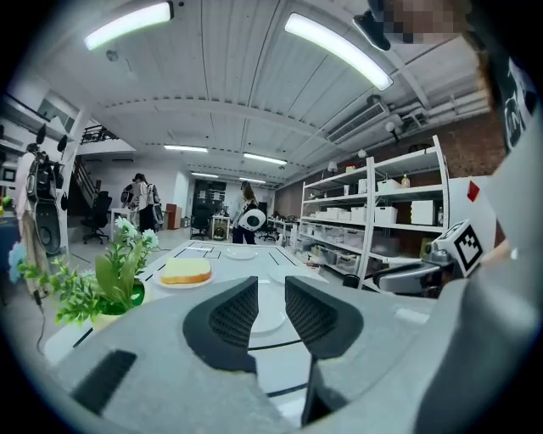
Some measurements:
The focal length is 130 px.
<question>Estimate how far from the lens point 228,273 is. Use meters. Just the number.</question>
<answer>0.39</answer>
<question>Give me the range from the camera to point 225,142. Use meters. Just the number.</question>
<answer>3.35</answer>
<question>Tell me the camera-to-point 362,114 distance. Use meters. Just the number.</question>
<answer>1.46</answer>
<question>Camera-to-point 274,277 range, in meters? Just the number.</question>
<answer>0.38</answer>
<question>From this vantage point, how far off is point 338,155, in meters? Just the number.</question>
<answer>3.28</answer>
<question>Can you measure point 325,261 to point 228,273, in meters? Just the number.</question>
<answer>2.36</answer>
